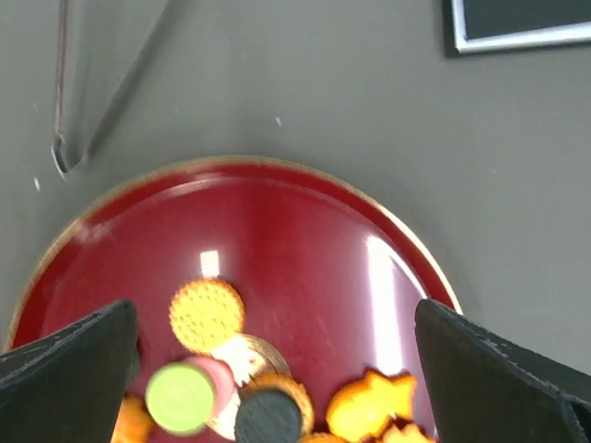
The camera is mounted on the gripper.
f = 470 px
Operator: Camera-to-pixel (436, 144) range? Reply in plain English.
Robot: Maybe 13 in.
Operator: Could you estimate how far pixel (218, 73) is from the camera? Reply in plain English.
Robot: Roughly 13 in from the viewpoint.
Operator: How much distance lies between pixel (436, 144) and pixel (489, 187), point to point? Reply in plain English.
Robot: Approximately 2 in.
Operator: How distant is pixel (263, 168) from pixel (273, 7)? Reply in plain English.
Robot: Roughly 4 in.
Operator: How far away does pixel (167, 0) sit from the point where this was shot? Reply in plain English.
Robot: Depth: 13 in.
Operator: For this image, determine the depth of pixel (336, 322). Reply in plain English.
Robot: The depth is 12 in.
